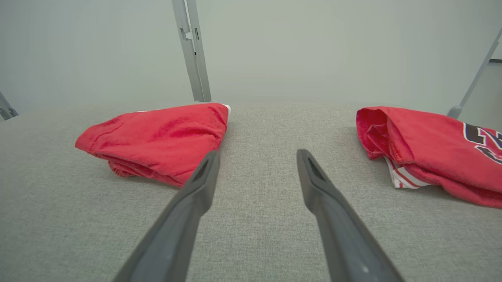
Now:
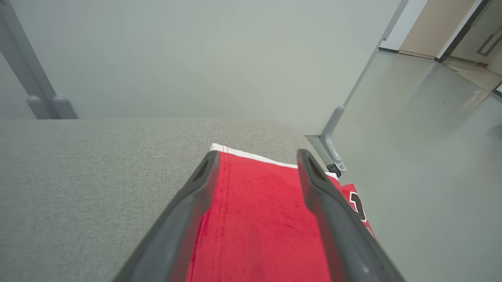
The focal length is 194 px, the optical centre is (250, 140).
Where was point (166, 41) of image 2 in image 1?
[295, 51]
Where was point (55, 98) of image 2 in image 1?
[211, 100]
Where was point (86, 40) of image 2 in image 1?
[240, 57]
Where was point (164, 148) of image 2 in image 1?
[317, 110]
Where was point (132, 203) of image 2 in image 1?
[310, 132]
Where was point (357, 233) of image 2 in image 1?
on the gripper
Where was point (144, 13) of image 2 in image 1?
[282, 32]
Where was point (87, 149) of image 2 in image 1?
[266, 109]
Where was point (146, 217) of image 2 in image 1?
[324, 140]
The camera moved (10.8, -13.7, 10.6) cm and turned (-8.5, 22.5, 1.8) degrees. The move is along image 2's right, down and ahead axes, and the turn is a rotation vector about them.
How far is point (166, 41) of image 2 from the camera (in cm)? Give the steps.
In image 1: (295, 51)
Lens distortion: small
With the camera's turn undone = (295, 51) rotated by (8.5, -22.5, -1.8) degrees = (215, 14)
Disparity in x = 215 - 166 = 49 px
Pixels from centre = 215 - 250 = -35 px
Depth = (focal length * move right - pixels from centre * move ahead) / disparity = (194 * 10.8 - (-35) * 10.6) / 49 = (2095.2 - (-371)) / 49 = 2466.2 / 49 = 50.3 cm
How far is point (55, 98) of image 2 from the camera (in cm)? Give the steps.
In image 1: (211, 100)
Lens distortion: too large to triangulate
Depth ~ 53.1 cm
